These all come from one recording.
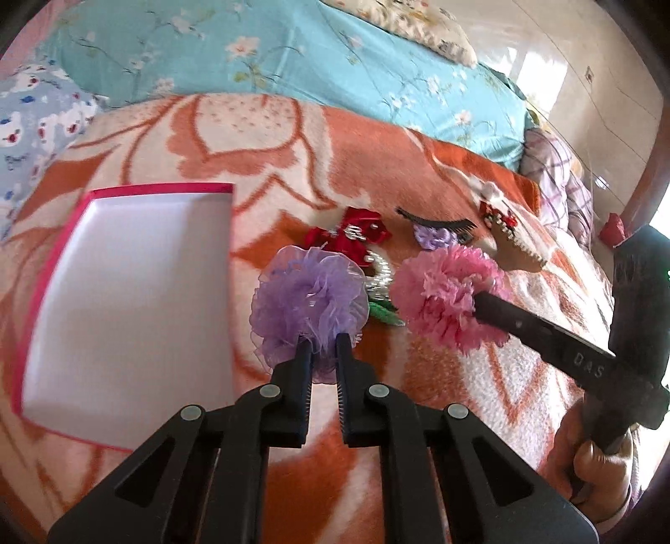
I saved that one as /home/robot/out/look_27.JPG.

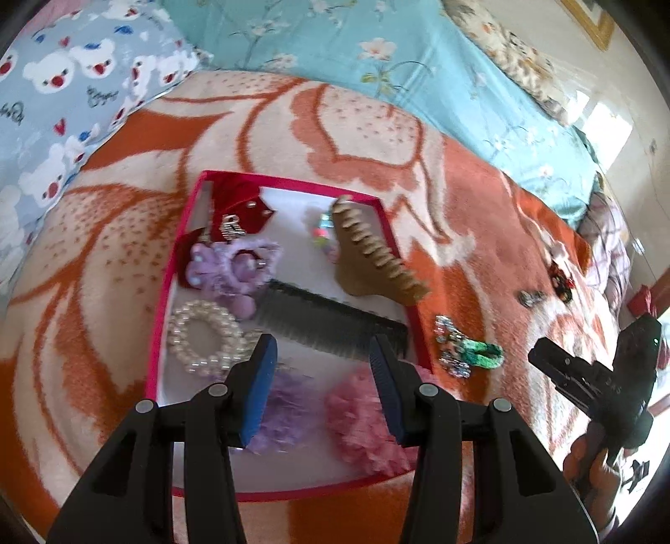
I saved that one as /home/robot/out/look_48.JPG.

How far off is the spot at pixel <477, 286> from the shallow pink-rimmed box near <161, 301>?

About 0.377 meters apart.

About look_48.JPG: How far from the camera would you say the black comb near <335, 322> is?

0.212 meters, roughly.

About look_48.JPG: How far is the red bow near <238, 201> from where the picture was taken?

About 0.225 meters.

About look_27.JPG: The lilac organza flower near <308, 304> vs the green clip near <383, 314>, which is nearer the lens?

I'd say the lilac organza flower.

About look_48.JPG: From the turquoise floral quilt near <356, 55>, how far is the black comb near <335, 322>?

They're about 0.459 meters apart.

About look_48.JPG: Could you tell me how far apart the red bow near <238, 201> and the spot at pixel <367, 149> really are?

My estimate is 0.258 meters.

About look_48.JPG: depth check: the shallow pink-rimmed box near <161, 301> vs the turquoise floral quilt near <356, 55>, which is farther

Probably the turquoise floral quilt.

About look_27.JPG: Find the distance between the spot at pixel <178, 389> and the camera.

It's roughly 0.160 meters from the lens.

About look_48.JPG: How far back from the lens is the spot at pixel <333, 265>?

0.254 meters from the camera.

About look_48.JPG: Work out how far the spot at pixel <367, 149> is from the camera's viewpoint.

Roughly 0.383 meters from the viewpoint.

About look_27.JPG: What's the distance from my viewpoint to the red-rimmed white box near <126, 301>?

0.188 meters or so.

